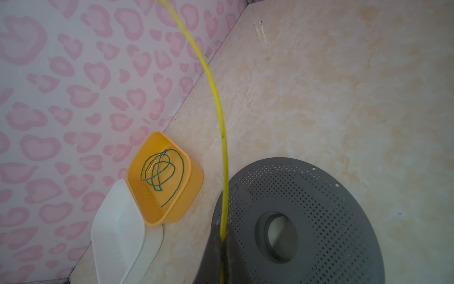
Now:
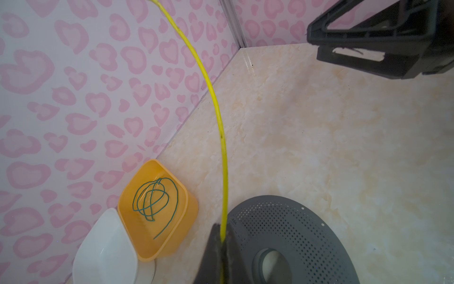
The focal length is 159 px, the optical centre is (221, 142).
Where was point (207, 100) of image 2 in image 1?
[212, 68]
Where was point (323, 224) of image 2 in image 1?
[337, 185]
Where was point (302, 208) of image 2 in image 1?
[313, 168]
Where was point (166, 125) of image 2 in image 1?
[170, 97]
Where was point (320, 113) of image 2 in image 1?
[340, 66]
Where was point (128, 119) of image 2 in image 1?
[130, 91]
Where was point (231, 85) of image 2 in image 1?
[238, 48]
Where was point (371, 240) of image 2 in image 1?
[396, 204]
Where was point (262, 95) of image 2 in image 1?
[271, 54]
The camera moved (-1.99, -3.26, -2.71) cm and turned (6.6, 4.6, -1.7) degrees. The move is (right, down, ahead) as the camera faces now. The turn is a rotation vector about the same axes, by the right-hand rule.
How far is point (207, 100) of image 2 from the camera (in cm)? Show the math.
Match in image 1: (212, 68)
Lens distortion: small, but non-square pixels can throw off triangulation
Depth ≈ 62.2 cm
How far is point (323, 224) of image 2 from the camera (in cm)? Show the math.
Match in image 1: (337, 185)
Lens distortion: small, but non-square pixels can throw off triangulation
Depth ≈ 22.1 cm
